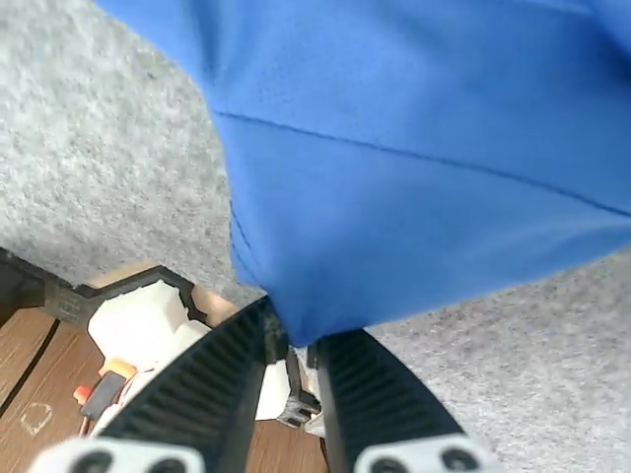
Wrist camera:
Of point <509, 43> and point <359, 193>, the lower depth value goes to point <509, 43>.
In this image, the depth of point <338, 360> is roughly 0.106 metres.
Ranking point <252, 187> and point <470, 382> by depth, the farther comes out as point <470, 382>.
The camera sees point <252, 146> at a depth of 0.122 metres.
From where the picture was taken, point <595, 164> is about 0.112 metres away.
